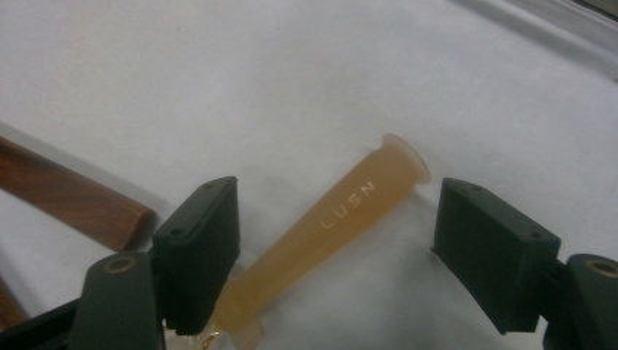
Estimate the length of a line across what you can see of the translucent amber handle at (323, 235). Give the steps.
Real size: about 8.2 cm
Endpoints: (223, 329), (414, 151)
Apparent size = sqrt((414 - 223)^2 + (329 - 151)^2) = 261 px
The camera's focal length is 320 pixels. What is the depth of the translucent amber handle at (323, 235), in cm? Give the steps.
Distance = focal length * real size / apparent size = 320 * 8.2 / 261 = 10.1 cm
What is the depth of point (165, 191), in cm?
11.2
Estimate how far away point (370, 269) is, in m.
0.107
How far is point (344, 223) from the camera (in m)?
0.097
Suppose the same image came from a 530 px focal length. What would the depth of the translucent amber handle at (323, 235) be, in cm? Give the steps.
Distance = focal length * real size / apparent size = 530 * 8.2 / 261 = 16.7 cm
